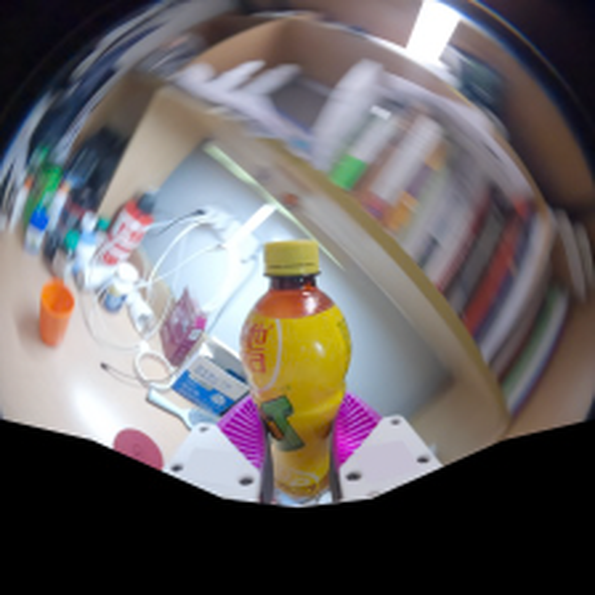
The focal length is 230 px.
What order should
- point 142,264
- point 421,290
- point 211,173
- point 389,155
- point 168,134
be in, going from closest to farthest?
point 421,290 < point 389,155 < point 168,134 < point 142,264 < point 211,173

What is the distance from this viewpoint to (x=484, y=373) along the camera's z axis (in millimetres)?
236

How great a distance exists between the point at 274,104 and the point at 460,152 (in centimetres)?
53.0

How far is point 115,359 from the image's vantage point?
32.8 cm

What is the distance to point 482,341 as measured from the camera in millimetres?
256

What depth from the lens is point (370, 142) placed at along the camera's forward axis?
0.27 meters

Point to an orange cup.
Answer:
[57,309]

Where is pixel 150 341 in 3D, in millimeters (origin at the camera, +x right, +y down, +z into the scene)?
(-350, 106, 457)

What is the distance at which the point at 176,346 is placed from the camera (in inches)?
17.89

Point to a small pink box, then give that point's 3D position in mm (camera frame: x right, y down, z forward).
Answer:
[181,328], at (-256, 70, 459)

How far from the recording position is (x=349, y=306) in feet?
2.06

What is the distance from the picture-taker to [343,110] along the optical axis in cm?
24.6

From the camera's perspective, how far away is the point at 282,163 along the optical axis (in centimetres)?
25.0

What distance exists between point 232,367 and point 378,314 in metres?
0.41

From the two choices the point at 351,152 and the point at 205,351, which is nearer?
the point at 351,152

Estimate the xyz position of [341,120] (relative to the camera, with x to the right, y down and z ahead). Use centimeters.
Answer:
(6.0, -25.1, 25.6)

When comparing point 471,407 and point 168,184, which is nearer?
point 471,407

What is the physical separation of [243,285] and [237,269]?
0.05 metres

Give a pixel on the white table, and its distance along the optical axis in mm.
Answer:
(227, 253), 633 mm

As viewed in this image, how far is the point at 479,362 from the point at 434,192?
253 mm
